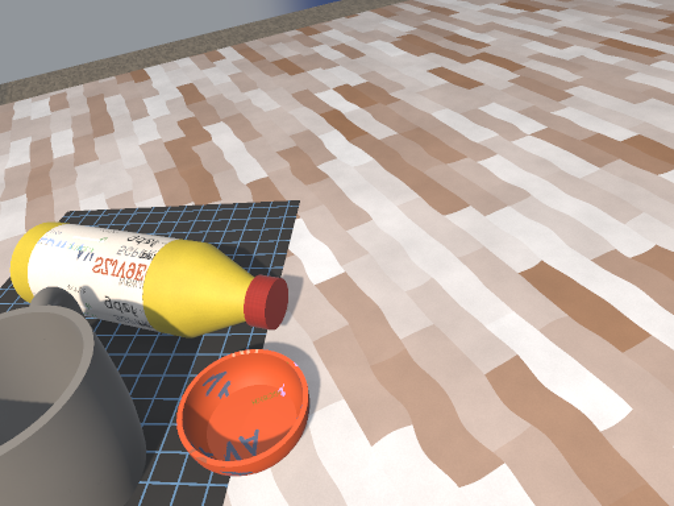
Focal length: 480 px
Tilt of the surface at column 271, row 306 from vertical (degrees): 1 deg
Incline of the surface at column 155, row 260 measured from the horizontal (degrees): 15 deg
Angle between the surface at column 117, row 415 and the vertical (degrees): 3 deg
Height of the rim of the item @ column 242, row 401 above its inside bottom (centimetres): 1.9 cm
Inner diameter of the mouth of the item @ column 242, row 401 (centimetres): 5.9 cm
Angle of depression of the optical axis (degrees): 39 deg
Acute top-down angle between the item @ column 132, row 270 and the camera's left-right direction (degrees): 19 deg
